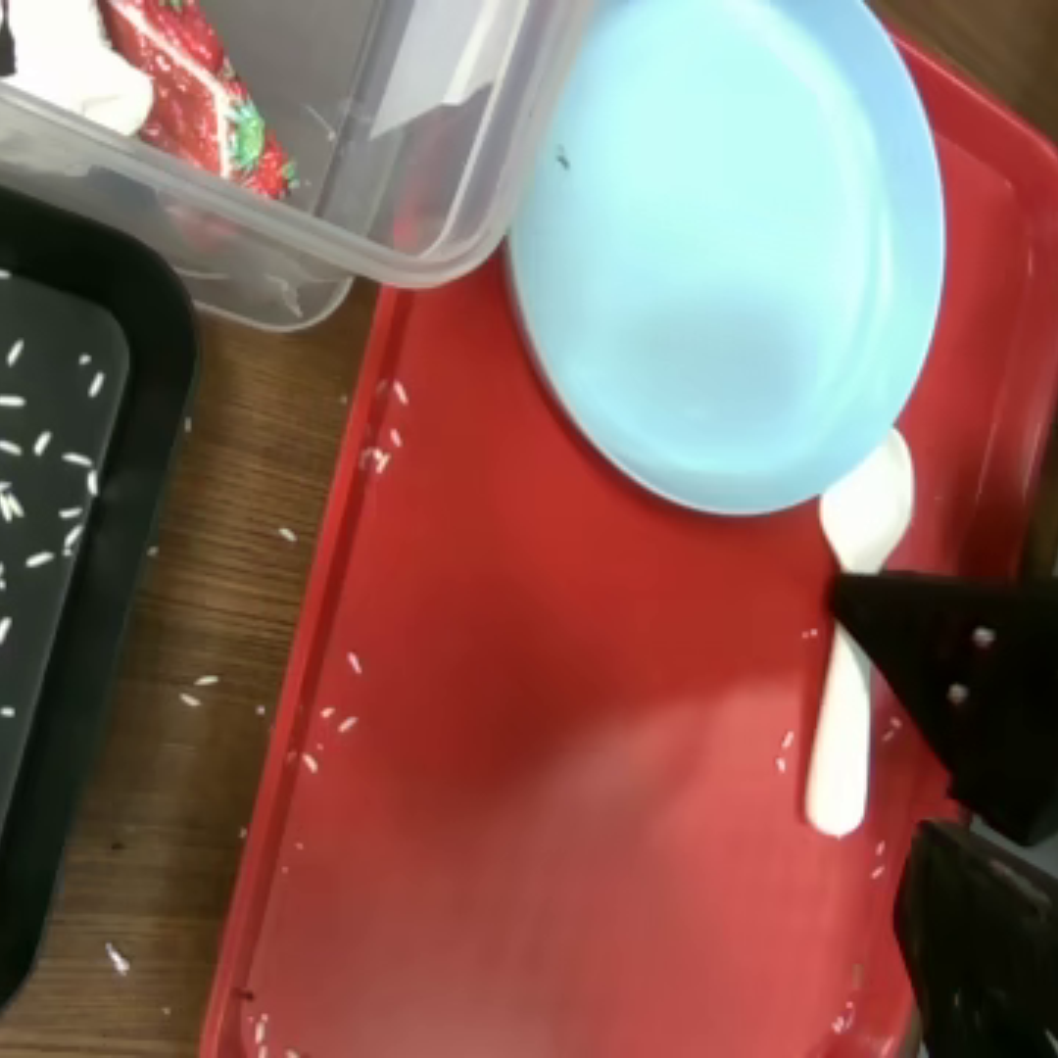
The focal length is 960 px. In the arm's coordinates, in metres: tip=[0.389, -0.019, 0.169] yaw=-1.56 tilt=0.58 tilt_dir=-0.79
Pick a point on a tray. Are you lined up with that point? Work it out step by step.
Tray: pixel (542, 880)
Where the gripper would land: (152, 612)
Error right in the picture: about 0.127 m
Error up in the picture: about -0.098 m
Picture right, in the arm's axes = (cos(yaw), sin(yaw)) = (cos(-1.56), sin(-1.56)) = (0.011, -1.000)
Picture up, in the arm's axes = (-sin(yaw), cos(yaw)) = (1.000, 0.011)
Move = error right * picture right + error up * picture up = 0.127 * (0.011, -1.000) + (-0.098) * (1.000, 0.011) = (-0.097, -0.128) m
New position = tip + move = (0.389, -0.019) + (-0.097, -0.128) = (0.292, -0.147) m
Distance to move = sqrt((-0.097)^2 + (-0.128)^2) = 0.161 m
Lined up (within 0.02 m)? 0.161 >= 0.02, so no
